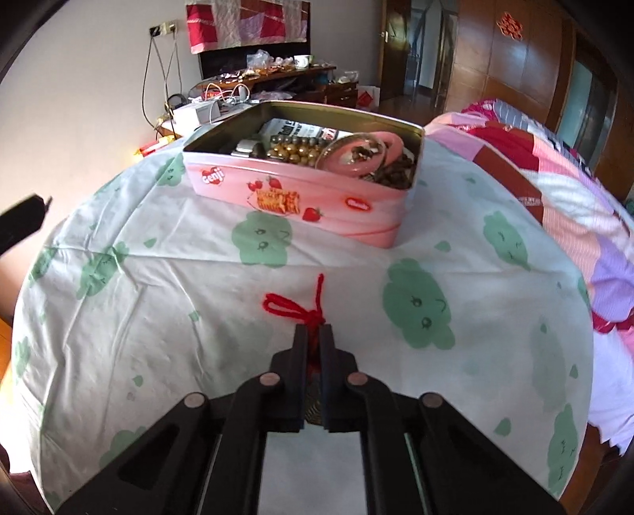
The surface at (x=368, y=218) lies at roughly 15 centimetres from the camera.
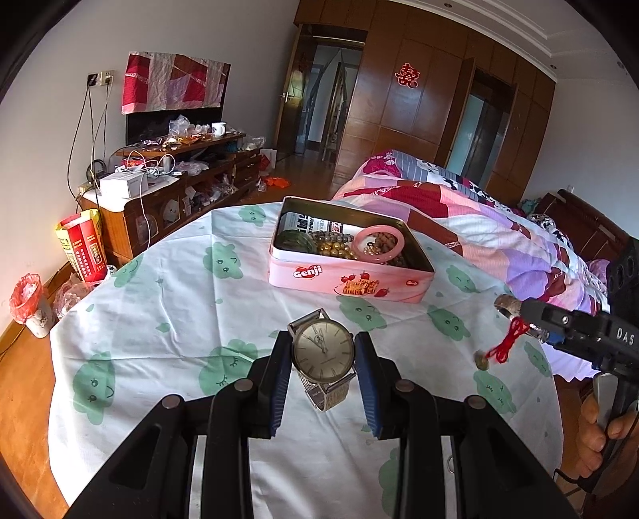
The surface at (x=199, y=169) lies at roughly 120 centimetres from the camera.
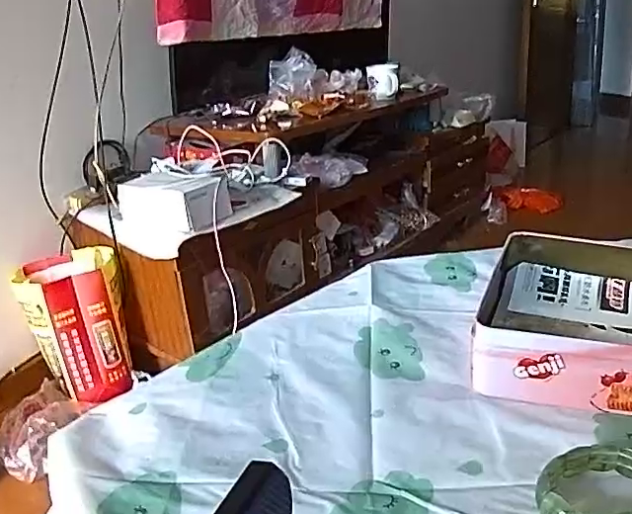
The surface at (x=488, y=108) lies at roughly 202 centimetres from the camera.
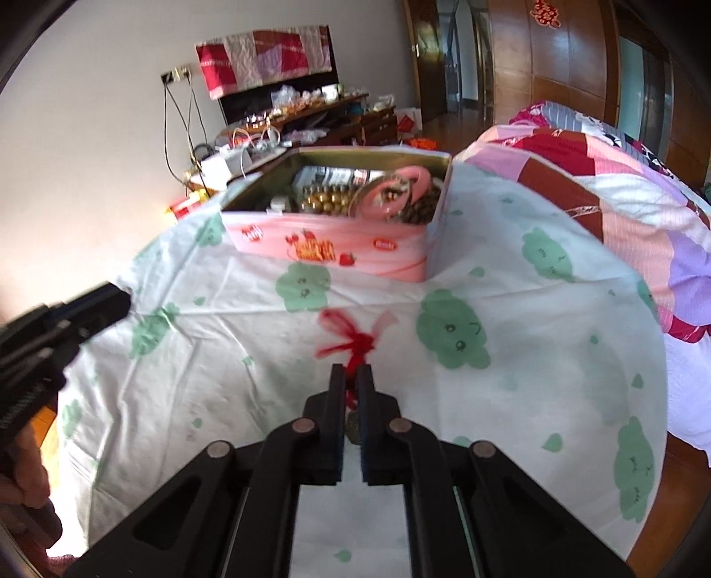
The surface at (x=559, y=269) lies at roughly 17 centimetres from the camera.
